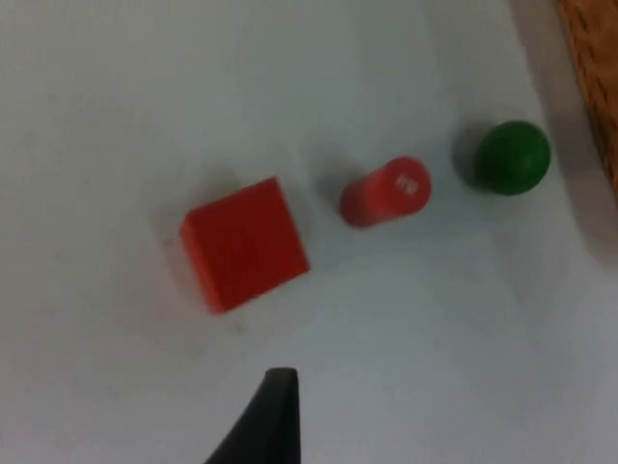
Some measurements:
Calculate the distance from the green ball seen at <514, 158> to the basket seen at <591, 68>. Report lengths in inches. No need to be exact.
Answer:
They're about 4 in apart.
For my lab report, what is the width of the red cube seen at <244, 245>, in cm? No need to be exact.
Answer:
That'd be about 6 cm.
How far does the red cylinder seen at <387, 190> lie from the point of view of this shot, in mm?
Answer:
Looks like 285 mm.
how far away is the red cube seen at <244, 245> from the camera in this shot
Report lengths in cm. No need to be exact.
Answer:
Approximately 28 cm.
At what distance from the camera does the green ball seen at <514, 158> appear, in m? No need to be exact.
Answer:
Close to 0.35 m.
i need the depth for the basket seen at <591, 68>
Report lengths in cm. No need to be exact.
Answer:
The basket seen at <591, 68> sits about 40 cm away.
